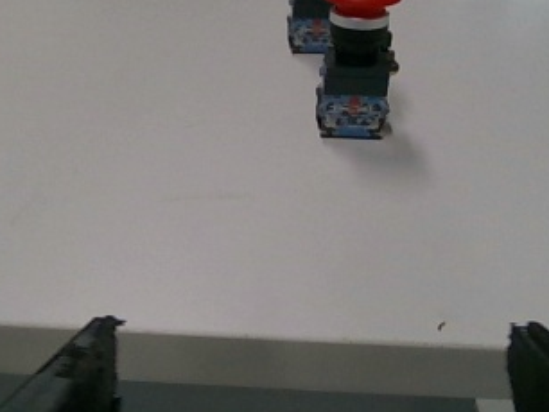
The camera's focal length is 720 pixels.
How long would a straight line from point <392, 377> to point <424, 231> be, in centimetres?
7.7 centimetres
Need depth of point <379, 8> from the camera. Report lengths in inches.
13.3 inches
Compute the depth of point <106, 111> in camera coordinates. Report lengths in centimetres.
40.0 centimetres
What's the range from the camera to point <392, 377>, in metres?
0.258 metres
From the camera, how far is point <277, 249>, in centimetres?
29.6 centimetres
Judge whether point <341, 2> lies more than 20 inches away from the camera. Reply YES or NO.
NO
